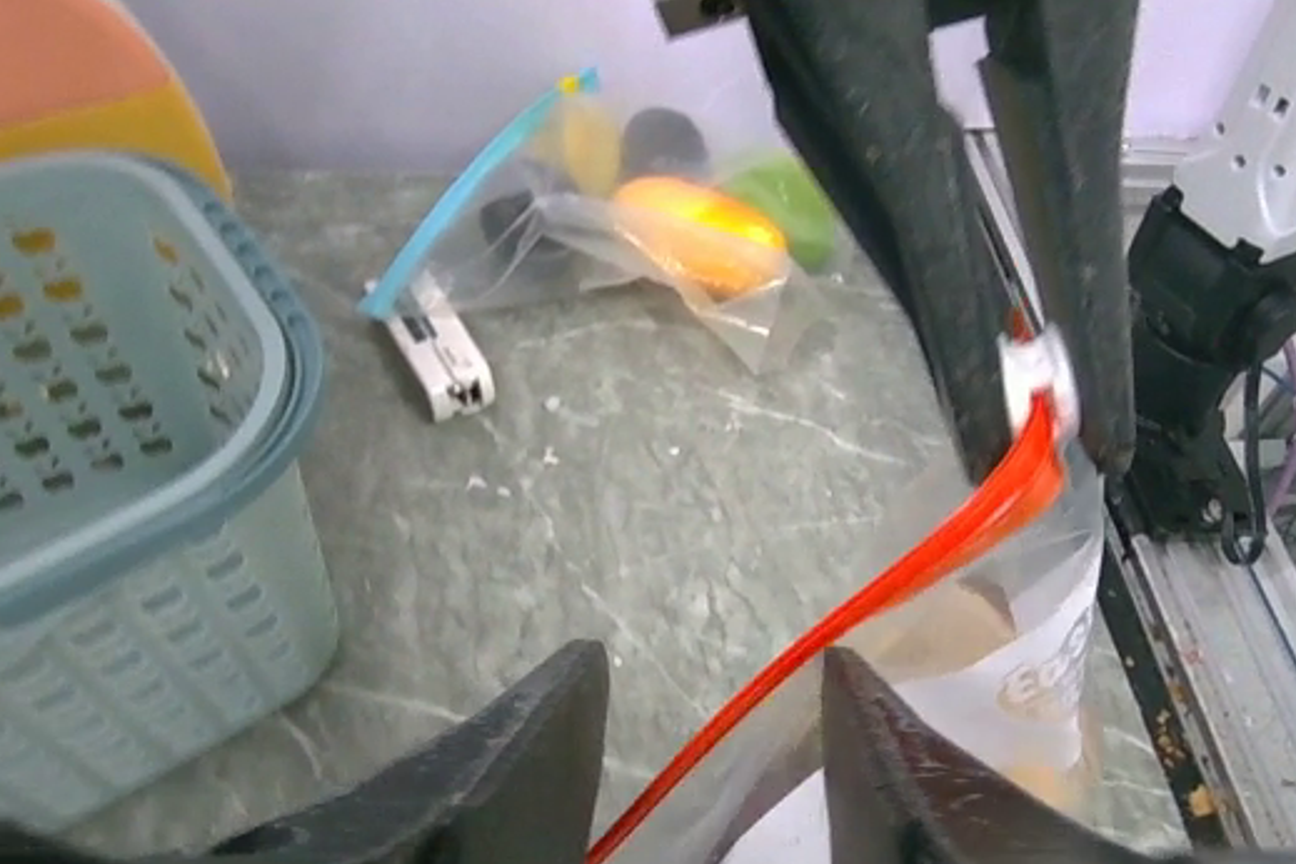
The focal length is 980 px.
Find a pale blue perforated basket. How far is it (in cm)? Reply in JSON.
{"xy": [141, 573], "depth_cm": 30.8}
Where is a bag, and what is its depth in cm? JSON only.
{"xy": [585, 198], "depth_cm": 50.5}
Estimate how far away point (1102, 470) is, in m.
0.13
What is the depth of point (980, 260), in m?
0.12
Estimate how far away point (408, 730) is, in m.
0.43
